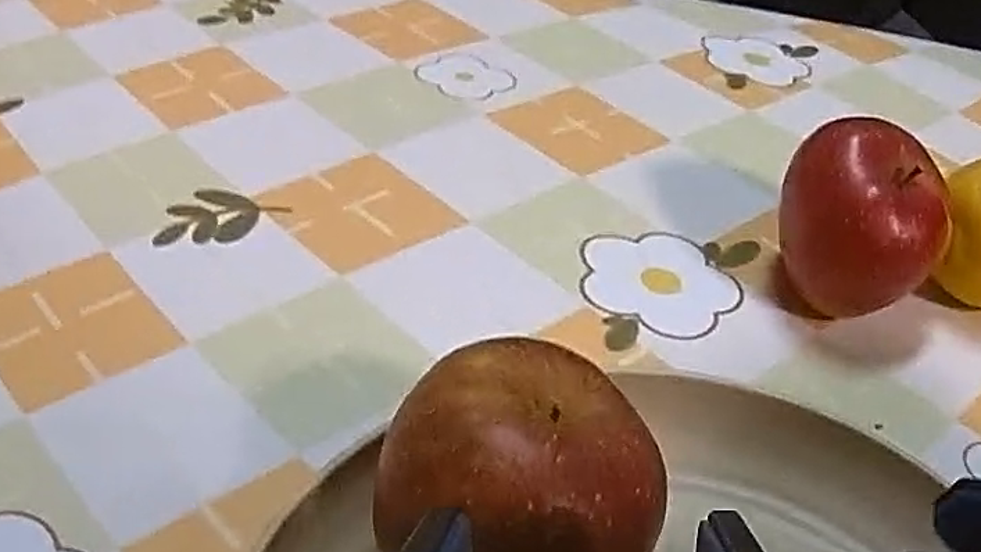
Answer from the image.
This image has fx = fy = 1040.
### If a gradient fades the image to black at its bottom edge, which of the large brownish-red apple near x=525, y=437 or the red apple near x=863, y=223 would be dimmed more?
the large brownish-red apple

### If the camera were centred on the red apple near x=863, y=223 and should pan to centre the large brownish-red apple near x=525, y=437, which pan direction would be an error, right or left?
right

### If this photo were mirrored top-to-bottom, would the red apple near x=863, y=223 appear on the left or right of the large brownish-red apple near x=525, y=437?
right

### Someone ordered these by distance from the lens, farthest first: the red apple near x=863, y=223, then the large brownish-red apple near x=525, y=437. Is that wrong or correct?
correct

